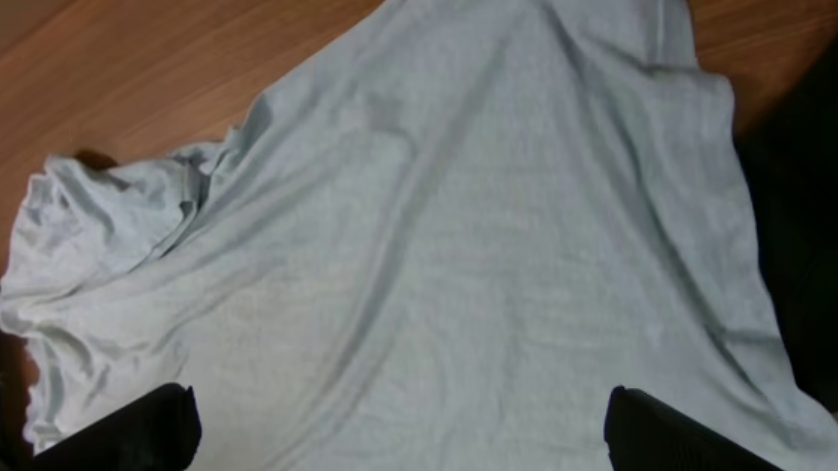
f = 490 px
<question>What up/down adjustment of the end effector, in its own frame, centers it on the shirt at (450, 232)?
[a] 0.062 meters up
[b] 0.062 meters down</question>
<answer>[b] 0.062 meters down</answer>
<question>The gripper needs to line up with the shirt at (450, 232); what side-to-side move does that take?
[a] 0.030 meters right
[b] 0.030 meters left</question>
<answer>[a] 0.030 meters right</answer>
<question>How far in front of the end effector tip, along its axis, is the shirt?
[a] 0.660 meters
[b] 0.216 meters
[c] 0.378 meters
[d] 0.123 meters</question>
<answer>[b] 0.216 meters</answer>
